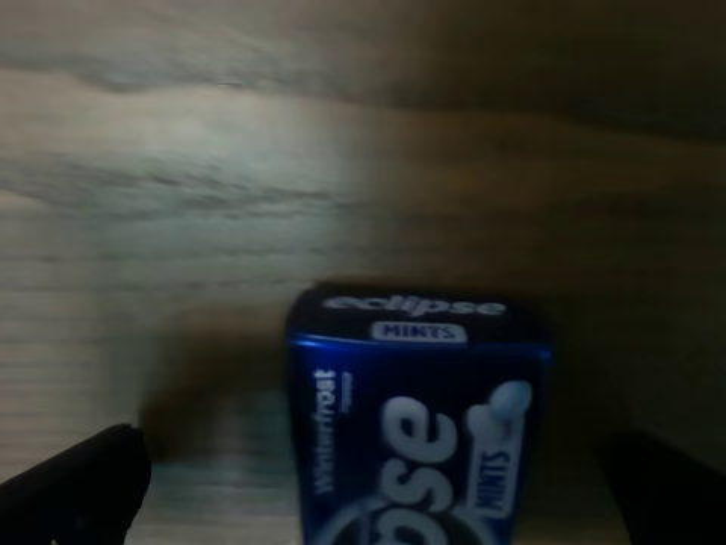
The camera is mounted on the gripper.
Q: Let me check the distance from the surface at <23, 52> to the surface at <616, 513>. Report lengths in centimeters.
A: 13.7 cm
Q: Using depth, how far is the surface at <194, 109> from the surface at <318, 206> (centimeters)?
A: 2.5 cm
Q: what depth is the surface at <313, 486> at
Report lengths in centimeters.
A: 7.8 cm
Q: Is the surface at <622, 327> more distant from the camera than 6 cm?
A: yes
